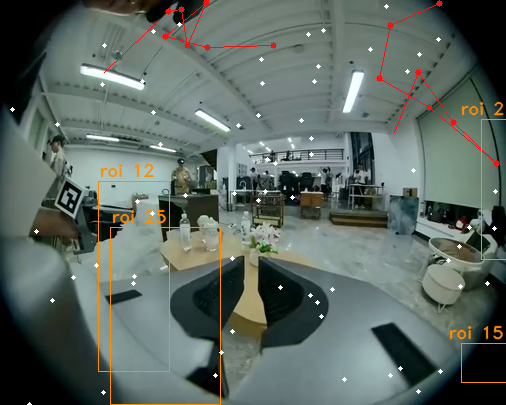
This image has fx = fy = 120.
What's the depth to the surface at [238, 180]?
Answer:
About 4.53 m
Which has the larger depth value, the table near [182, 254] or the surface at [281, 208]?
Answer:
The surface at [281, 208]
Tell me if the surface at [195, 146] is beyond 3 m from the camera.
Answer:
Yep
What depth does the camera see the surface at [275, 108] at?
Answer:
About 2.58 m
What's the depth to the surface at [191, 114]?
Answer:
About 2.64 m
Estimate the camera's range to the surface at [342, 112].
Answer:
About 1.86 m
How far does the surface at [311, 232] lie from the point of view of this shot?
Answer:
About 2.22 m
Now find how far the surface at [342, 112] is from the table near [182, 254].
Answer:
About 3.46 m
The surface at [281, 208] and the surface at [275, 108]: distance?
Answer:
About 2.51 m
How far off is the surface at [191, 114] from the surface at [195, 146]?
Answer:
About 2.36 m
